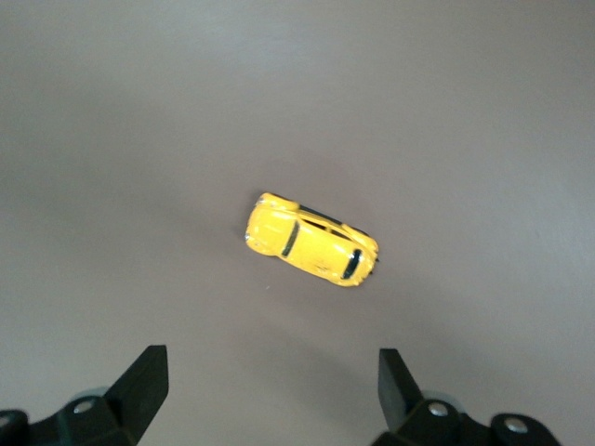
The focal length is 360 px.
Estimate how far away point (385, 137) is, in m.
0.28
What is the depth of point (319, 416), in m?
0.33
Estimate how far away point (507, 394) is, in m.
0.31
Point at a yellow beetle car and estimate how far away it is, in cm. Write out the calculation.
Location: (317, 243)
Opposite edges: (250, 216), (373, 266)
Apparent span = sqrt((373 - 250)^2 + (266 - 216)^2) = 133 px
True span ≈ 10.3 cm
Distance = focal length * true span / apparent span = 360 * 10.3 / 133 = 27.9 cm
